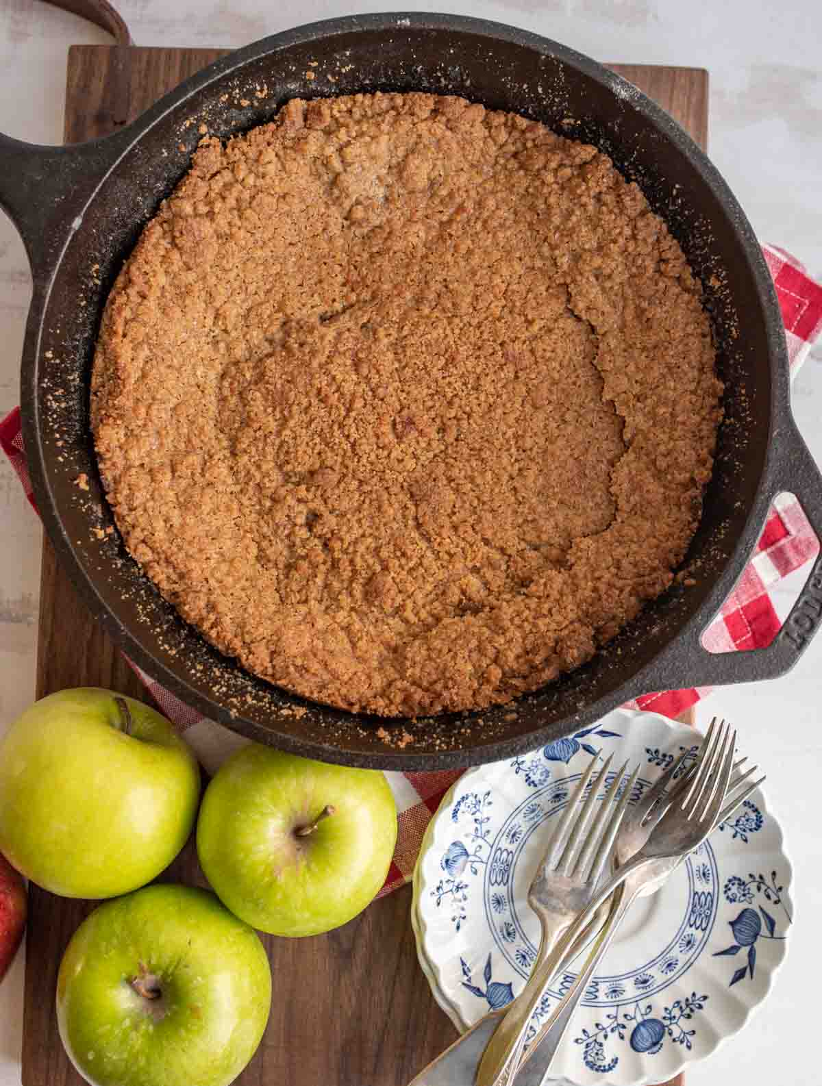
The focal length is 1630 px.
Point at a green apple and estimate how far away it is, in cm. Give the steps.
Position in the image: (294, 839)
Opposite edges: (198, 820), (390, 859)
Apparent span = √((390 - 198)² + (859 - 820)²) = 196 px
Actual span ≈ 7.4 cm
Distance = focal length × actual span / apparent span = 1630 × 7.4 / 196 = 61.5 cm
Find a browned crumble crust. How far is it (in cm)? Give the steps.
Position in the image: (404, 402)
Opposite edges: (139, 246), (677, 558)
Apparent span = √((677 - 139)² + (558 - 246)²) = 622 px
Actual span ≈ 24.2 cm
Distance = focal length × actual span / apparent span = 1630 × 24.2 / 622 = 63.4 cm
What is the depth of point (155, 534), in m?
0.629
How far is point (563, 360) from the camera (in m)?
0.634
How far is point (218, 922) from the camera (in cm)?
63.3
